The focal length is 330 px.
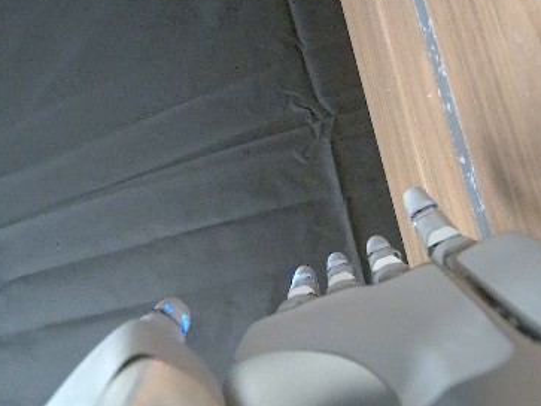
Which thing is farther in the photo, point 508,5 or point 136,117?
point 136,117

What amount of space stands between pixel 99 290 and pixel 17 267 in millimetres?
151

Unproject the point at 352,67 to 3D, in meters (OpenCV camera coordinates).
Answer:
(0.128, -0.192, 0.511)

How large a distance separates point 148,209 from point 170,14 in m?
0.310

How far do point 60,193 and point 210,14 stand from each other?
1.217ft

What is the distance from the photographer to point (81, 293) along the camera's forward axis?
1.759ft

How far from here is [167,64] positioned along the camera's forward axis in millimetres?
567

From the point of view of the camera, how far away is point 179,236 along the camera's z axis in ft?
1.710

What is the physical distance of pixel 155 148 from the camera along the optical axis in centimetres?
54.9

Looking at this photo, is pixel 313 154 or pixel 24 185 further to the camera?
pixel 24 185

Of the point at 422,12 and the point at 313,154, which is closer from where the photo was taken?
the point at 422,12

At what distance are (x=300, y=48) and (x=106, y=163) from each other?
35.9 cm

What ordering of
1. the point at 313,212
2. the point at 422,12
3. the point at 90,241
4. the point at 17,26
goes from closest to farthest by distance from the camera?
the point at 422,12
the point at 313,212
the point at 90,241
the point at 17,26

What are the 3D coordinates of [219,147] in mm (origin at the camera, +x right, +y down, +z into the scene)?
(-79, -81, 529)

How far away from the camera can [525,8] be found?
0.144 m

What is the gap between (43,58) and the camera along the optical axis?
2.029ft

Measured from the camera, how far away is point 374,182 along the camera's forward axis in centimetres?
48.6

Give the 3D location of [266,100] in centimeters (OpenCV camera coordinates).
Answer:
(-0.6, -14.8, 52.6)

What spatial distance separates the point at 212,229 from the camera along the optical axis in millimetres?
514

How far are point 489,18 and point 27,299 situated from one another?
672mm

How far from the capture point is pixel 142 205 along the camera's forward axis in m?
0.539

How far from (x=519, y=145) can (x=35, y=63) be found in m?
0.741

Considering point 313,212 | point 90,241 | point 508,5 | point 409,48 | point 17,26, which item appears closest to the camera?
point 508,5
